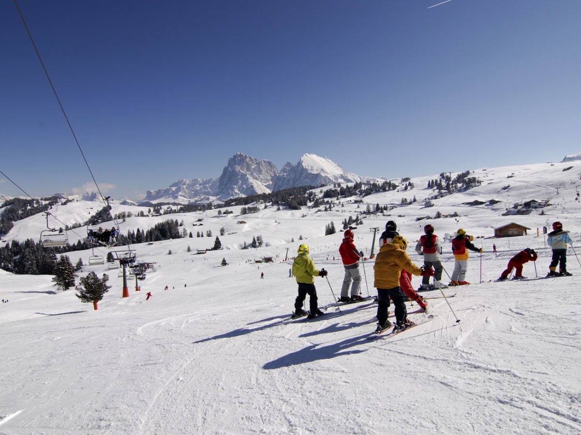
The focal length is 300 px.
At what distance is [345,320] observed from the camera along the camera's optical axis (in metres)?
6.51

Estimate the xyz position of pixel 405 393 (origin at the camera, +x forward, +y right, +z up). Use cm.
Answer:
(334, 131, -200)

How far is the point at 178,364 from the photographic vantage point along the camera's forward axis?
5016mm

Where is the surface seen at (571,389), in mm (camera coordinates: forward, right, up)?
(2955, 2810, -1724)

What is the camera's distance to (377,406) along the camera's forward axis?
3150mm

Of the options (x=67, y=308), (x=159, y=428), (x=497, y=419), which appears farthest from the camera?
(x=67, y=308)

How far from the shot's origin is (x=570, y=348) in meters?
3.80

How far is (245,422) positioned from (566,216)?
3278 inches

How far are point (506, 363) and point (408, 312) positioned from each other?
2.78m

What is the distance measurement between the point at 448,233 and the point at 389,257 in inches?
2332

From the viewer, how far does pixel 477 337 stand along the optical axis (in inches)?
181

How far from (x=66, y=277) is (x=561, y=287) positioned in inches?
2286

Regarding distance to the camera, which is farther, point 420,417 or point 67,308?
point 67,308

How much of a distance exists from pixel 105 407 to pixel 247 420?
83.2 inches

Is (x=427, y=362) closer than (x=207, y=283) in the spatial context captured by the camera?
Yes

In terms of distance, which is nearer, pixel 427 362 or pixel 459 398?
pixel 459 398

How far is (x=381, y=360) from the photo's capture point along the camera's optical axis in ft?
14.0

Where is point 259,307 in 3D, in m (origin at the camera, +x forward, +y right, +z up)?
(9.99, -1.04, -3.04)

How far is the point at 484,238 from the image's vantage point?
4938 cm

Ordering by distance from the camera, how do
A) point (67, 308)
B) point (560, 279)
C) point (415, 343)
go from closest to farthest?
point (415, 343)
point (560, 279)
point (67, 308)

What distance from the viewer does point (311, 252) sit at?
178ft

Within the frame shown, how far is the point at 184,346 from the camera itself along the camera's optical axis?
600cm

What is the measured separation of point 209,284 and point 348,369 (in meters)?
25.1
